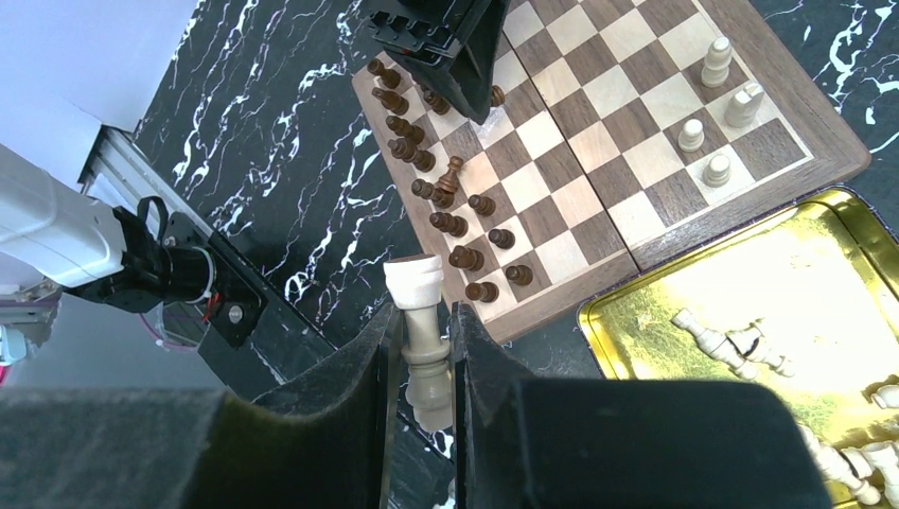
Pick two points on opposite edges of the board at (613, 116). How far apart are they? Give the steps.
Physical size ≈ 28.7 cm
Opposite edges: (408, 215), (776, 38)
Size in pixels = √((776 − 408)² + (215 − 38)²) = 408 px
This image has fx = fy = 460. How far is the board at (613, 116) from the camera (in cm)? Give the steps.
Distance = focal length × physical size / size in pixels = 460 × 28.7 / 408 = 32.4 cm
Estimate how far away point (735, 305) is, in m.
0.30
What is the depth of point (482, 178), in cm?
37.1
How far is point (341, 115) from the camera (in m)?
0.47
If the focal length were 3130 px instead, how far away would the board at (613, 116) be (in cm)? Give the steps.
Distance = focal length × physical size / size in pixels = 3130 × 28.7 / 408 = 220.2 cm
